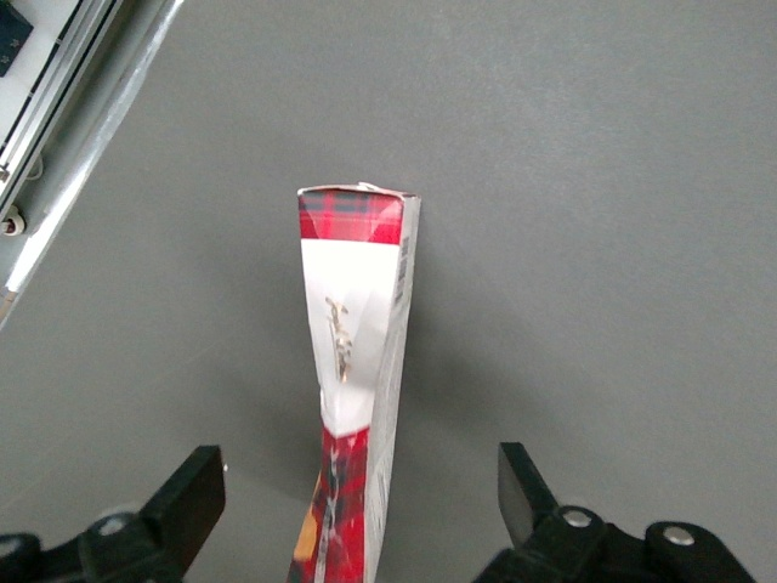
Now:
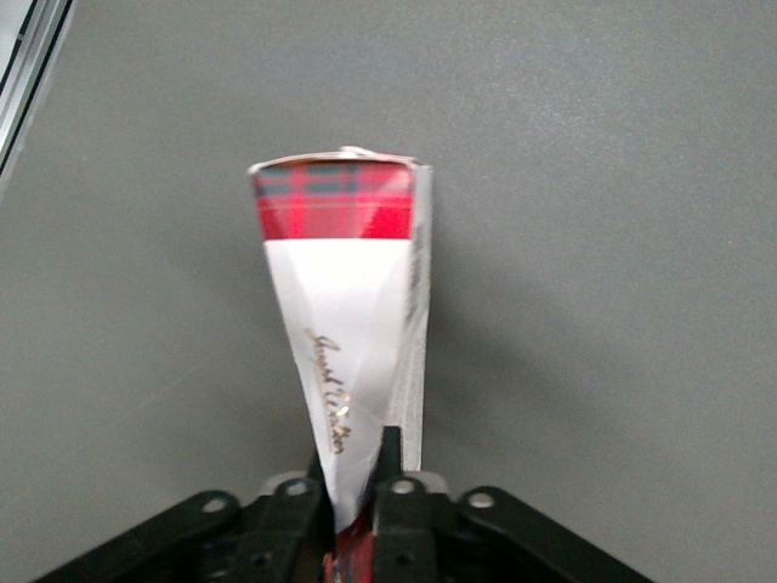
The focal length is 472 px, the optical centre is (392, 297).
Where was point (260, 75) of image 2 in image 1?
[292, 116]
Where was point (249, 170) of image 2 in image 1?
[277, 188]
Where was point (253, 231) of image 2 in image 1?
[276, 235]
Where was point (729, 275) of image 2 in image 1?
[641, 295]
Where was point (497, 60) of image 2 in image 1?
[473, 120]
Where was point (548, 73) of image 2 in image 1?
[511, 133]
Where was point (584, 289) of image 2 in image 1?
[531, 299]
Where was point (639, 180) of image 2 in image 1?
[576, 218]
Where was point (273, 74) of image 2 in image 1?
[303, 116]
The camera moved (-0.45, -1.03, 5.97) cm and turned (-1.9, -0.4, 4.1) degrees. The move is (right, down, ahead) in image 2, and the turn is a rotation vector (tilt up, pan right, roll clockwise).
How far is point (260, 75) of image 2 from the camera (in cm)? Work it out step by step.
In image 1: (292, 116)
Lens distortion: small
Corrected for the turn = (292, 116) rotated by (1.9, 0.4, -4.1) degrees = (281, 106)
Parallax in y = 106 − 75 = 31 px
Pixels from centre = 106 − 297 = -191 px
Depth = (focal length × move down − pixels from centre × move ahead) ÷ parallax = (472 × (-1.03) − (-191) × 5.97) ÷ 31 = (-486.16 − (-1140.27)) ÷ 31 = 654.11 ÷ 31 = 21.1 cm
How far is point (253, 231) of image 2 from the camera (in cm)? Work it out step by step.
In image 1: (276, 235)
Lens distortion: small
Corrected for the turn = (276, 235) rotated by (1.9, 0.4, -4.1) degrees = (274, 228)
Parallax in x = 274 − 253 = 21 px
Pixels from centre = 274 − 392 = -118 px
Depth = (focal length × move right − pixels from centre × move ahead) ÷ parallax = (472 × (-0.45) − (-118) × 5.97) ÷ 21 = (-212.4 − (-704.46)) ÷ 21 = 492.06 ÷ 21 = 23.4 cm
